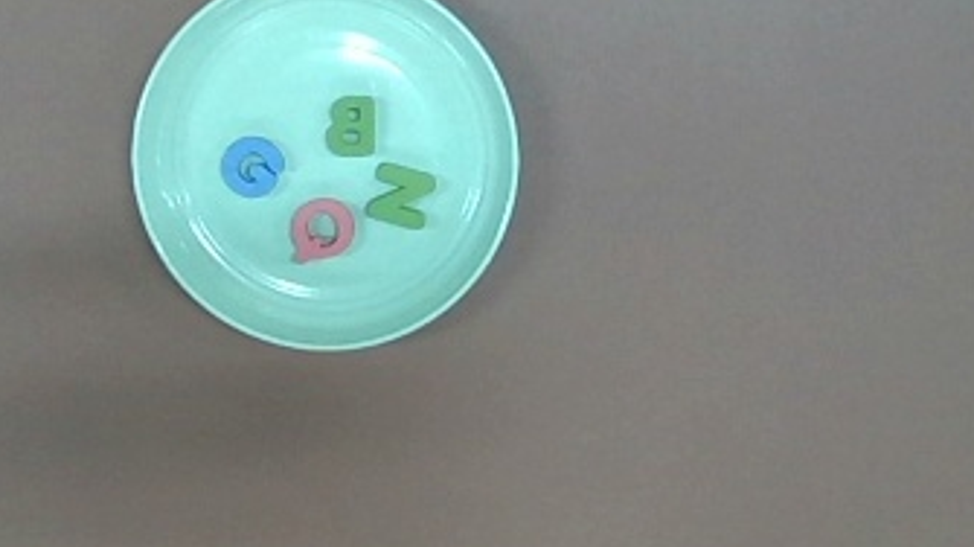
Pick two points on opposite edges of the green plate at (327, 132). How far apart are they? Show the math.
Real size ≈ 19.7 cm
Edge pixels: (132, 157), (516, 157)
Size in pixels = 516 − 132 = 384 px
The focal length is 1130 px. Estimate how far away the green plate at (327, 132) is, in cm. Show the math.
Depth = focal length × real size / size in pixels = 1130 × 19.7 / 384 = 58.0 cm
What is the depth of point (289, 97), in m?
0.595
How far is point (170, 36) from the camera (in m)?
0.595
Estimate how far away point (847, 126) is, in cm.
59.3
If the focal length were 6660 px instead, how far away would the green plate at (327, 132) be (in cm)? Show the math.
Depth = focal length × real size / size in pixels = 6660 × 19.7 / 384 = 341.7 cm
